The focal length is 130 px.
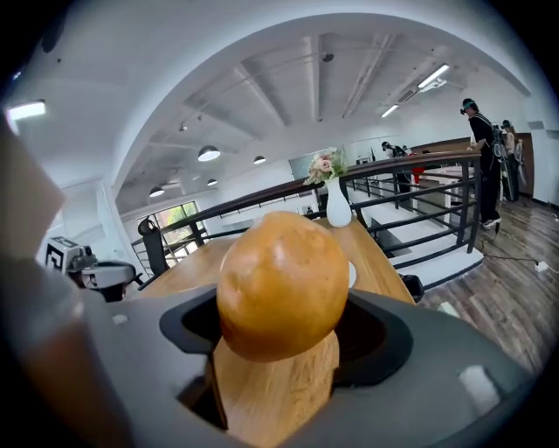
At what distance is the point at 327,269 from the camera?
5.4cm

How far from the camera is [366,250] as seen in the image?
0.330m

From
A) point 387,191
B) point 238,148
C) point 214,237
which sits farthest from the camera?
point 238,148

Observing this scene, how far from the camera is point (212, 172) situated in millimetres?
6100

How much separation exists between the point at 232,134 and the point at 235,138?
0.384 metres

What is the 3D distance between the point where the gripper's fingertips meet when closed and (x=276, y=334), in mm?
58

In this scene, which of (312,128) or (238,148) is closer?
(312,128)

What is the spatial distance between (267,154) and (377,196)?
510.2 centimetres

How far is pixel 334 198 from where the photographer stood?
505 millimetres

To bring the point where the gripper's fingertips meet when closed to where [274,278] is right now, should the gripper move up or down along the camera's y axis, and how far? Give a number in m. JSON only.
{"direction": "up", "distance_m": 0.030}

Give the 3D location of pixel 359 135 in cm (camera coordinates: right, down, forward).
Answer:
(330.4, -364.7, 449.1)

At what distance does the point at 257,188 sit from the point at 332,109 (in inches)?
190.91

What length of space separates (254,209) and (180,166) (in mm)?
3904

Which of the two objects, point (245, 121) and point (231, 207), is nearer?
point (231, 207)

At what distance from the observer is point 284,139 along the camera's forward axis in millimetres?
5365

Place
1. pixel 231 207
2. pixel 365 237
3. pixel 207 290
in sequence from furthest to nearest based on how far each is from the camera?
pixel 231 207 → pixel 365 237 → pixel 207 290

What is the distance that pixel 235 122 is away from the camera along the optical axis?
374.5 centimetres

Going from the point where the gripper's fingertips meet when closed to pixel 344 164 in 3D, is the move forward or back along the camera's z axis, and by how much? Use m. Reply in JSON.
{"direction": "forward", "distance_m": 0.317}

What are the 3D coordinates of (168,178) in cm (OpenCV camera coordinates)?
(-476.3, -185.9, 445.0)

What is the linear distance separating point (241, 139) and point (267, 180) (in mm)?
2279

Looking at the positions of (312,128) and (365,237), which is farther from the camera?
(312,128)

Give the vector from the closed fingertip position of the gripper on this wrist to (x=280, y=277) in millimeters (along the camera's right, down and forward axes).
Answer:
(7, -31, -56)

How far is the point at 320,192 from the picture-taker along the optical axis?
5558 mm

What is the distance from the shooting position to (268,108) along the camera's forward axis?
3481 mm

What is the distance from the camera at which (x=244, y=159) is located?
19.518ft

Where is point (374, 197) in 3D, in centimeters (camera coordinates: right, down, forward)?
(228.4, -60.3, 281.6)

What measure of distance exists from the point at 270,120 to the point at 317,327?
18.720ft
